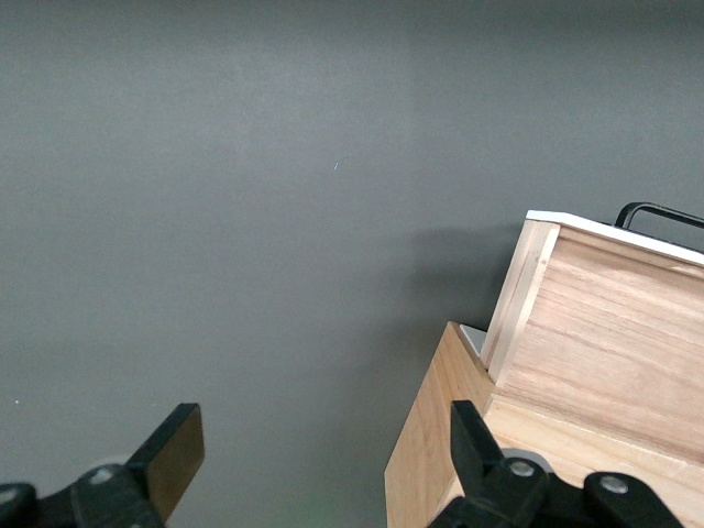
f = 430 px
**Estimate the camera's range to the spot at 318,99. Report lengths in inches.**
21 in or so.

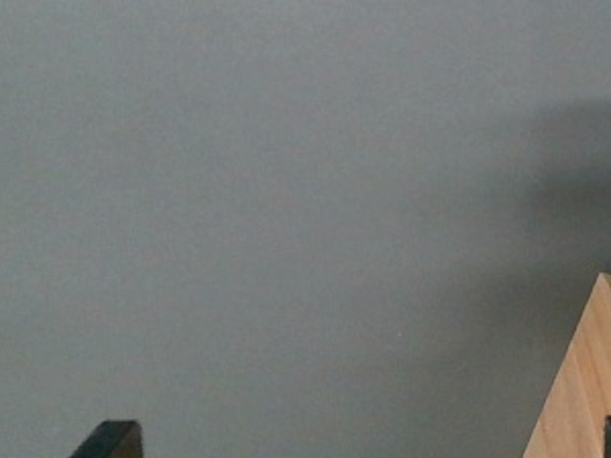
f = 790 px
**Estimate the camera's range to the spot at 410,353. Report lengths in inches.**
24 in or so.

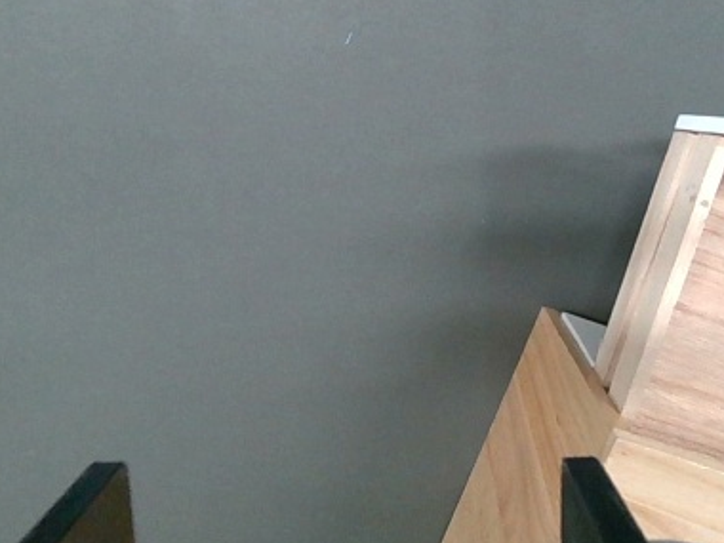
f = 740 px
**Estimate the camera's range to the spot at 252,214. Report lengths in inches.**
23 in or so.

